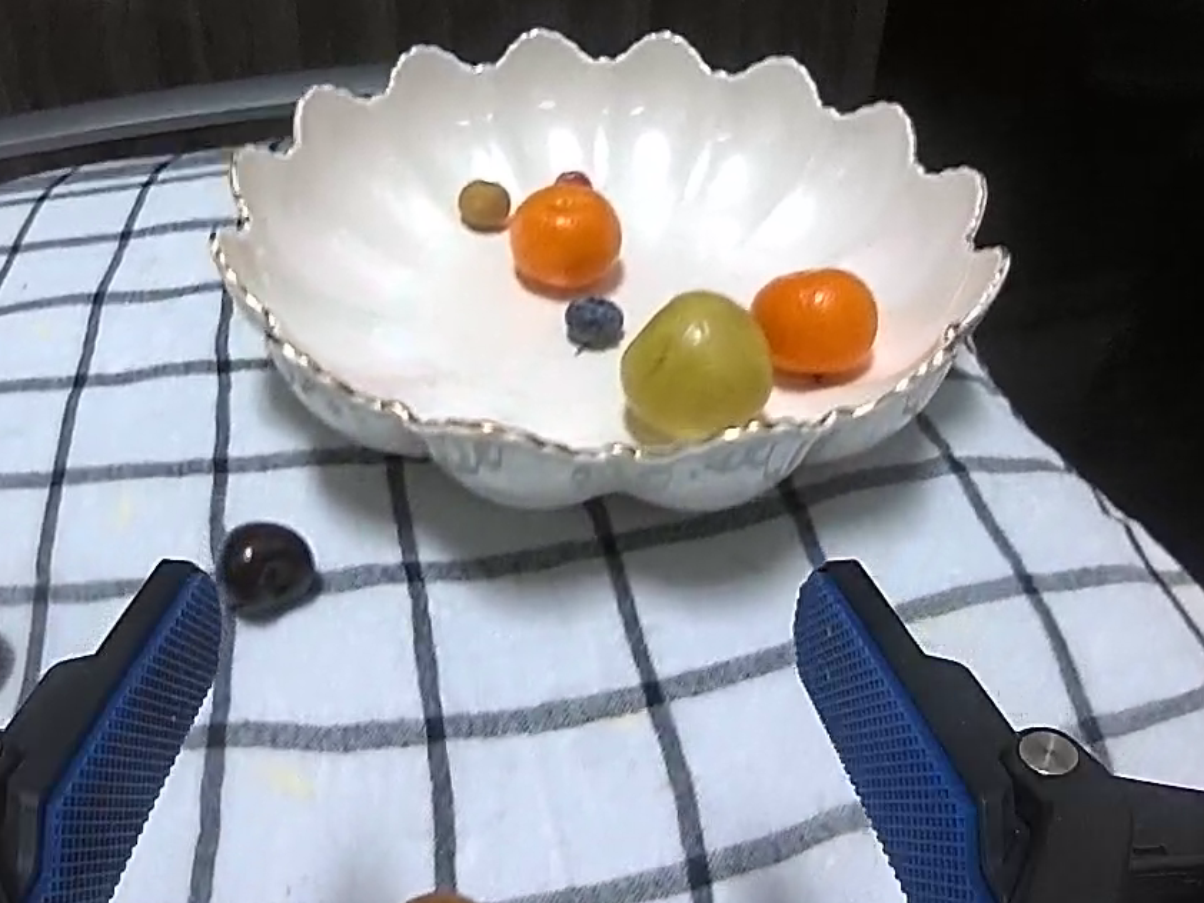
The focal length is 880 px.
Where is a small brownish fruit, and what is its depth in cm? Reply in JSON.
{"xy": [484, 202], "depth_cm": 38.9}
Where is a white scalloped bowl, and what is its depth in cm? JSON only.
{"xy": [352, 315], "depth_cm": 33.3}
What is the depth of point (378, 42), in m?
0.703
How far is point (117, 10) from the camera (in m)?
0.630
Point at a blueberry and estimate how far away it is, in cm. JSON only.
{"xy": [592, 322], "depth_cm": 32.3}
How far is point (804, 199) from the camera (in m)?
0.380
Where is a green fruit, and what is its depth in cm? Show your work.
Location: (697, 365)
Edges: (619, 380), (770, 354)
Size in the image = √((770 - 619)² + (380 - 354)²) = 153 px
Actual size ≈ 4.8 cm
Depth = focal length × actual size / size in the image = 880 × 4.8 / 153 = 27.6 cm
